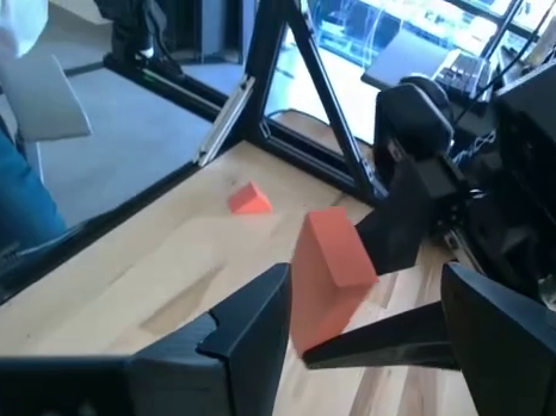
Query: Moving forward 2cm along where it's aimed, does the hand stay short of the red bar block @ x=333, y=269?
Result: no
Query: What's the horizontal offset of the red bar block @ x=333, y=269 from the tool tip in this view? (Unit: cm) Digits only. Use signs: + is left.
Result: 1.1
